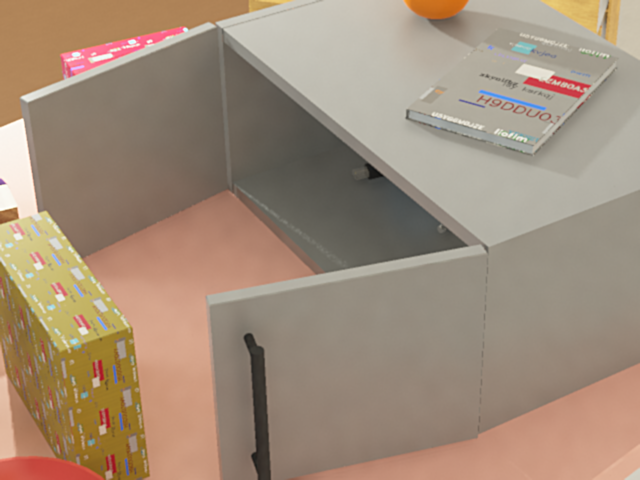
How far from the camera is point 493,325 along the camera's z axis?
1.249 metres

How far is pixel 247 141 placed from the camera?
63.50 inches

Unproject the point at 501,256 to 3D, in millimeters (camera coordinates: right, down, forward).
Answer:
(147, 13, 1211)

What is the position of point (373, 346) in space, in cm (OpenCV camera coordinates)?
(4.3, 8.6, 121.2)

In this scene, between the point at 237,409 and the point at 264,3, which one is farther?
the point at 264,3

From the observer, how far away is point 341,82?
142.5 centimetres

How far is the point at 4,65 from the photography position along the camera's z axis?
358.6cm

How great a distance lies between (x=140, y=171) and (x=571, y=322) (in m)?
0.490

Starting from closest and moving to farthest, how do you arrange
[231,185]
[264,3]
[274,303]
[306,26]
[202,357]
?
[274,303] → [202,357] → [306,26] → [231,185] → [264,3]

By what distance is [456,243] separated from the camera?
1.526m

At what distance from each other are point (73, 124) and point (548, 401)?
1.725ft

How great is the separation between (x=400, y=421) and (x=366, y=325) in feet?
0.375

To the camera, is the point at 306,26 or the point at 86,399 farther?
the point at 306,26

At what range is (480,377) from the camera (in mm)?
1265

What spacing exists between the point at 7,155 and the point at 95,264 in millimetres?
252

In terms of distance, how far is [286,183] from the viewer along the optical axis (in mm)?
1625

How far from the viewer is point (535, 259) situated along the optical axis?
1235 mm

